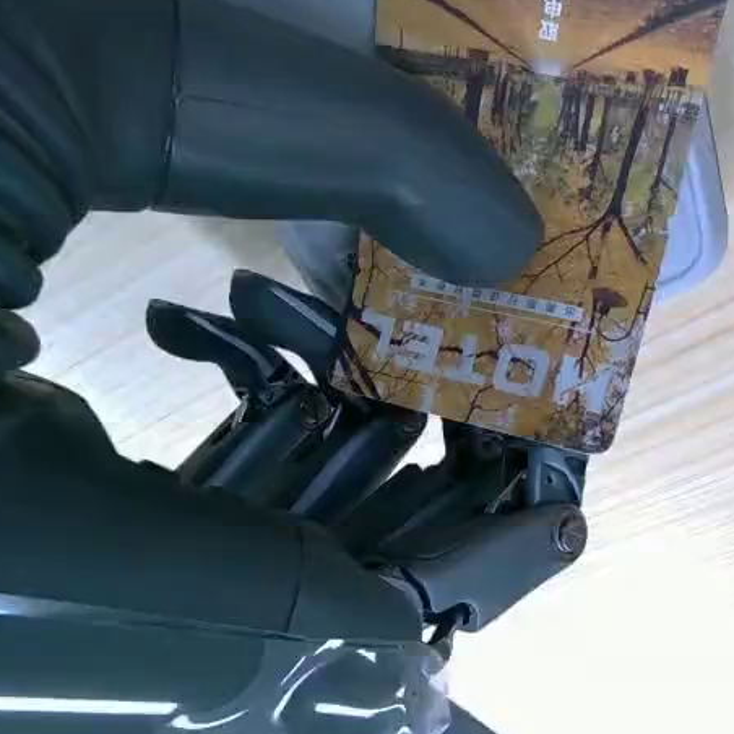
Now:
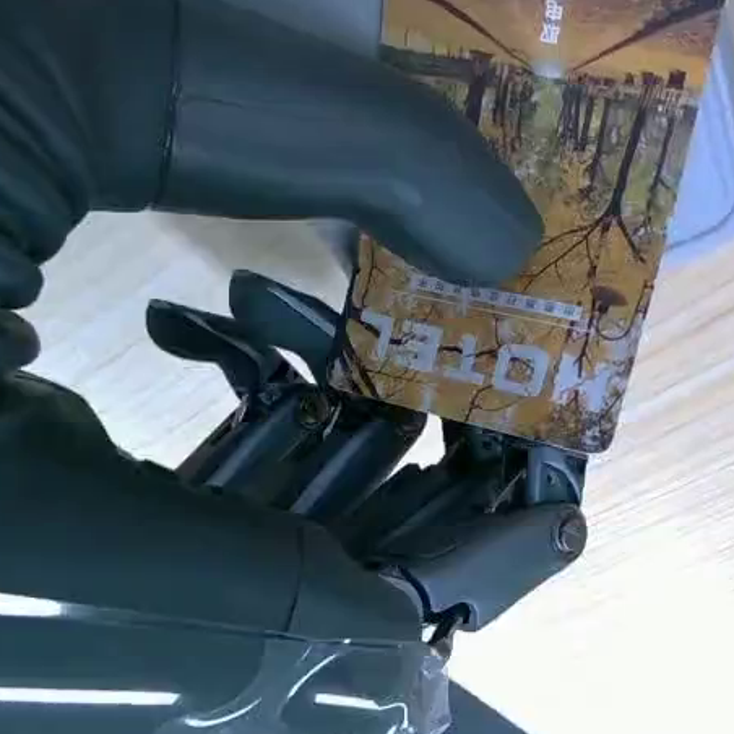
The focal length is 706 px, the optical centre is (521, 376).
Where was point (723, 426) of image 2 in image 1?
[690, 453]
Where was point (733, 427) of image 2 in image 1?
[700, 455]
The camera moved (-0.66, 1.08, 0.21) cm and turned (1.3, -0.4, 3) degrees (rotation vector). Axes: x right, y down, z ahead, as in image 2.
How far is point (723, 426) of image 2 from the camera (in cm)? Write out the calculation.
Same point in image 1: (690, 453)
Lens distortion: small
With the camera's turn undone = (690, 453) rotated by (-1.3, 0.4, -3) degrees = (700, 460)
Shift in y = 460 - 426 = 34 px
Pixels from centre = 460 - 376 = 84 px
Depth = (focal length * move down - pixels from centre * move ahead) / shift = (706 * 1.08 - 84 * 0.21) / 34 = (762.48 - 17.64) / 34 = 744.84 / 34 = 21.9 cm
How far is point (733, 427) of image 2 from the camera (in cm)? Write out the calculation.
Same point in image 1: (700, 455)
Lens distortion: small
With the camera's turn undone = (700, 455) rotated by (-1.3, 0.4, -3) degrees = (710, 462)
Shift in y = 462 - 427 = 35 px
Pixels from centre = 462 - 376 = 86 px
Depth = (focal length * move down - pixels from centre * move ahead) / shift = (706 * 1.08 - 86 * 0.21) / 35 = (762.48 - 18.06) / 35 = 744.42 / 35 = 21.3 cm
